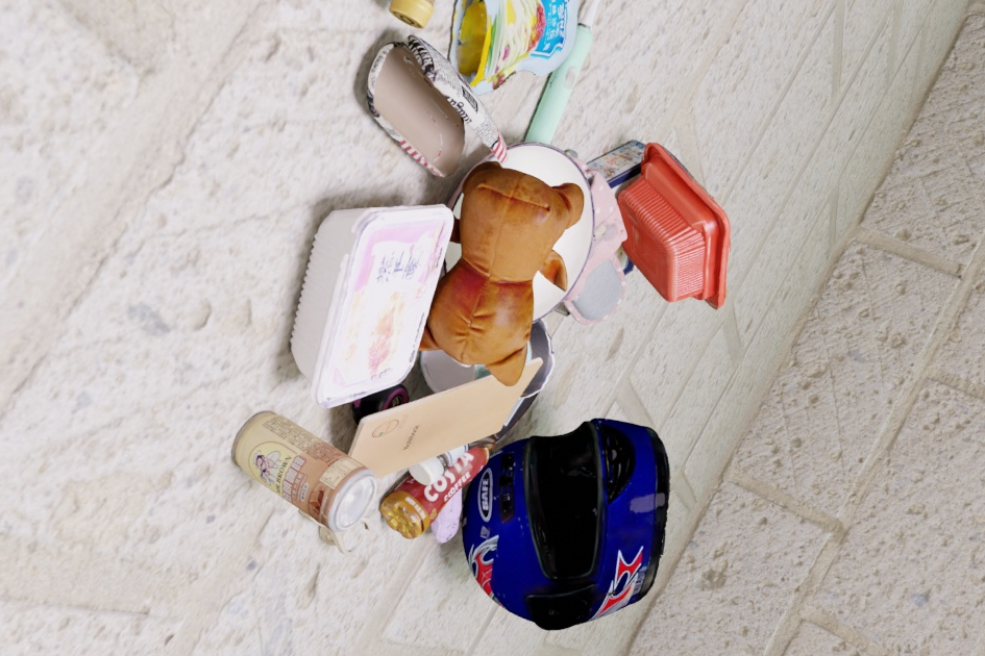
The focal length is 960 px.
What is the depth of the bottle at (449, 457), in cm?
109.9
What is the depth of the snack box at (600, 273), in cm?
121.6
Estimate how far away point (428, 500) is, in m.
1.09
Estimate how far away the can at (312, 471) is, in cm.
79.8
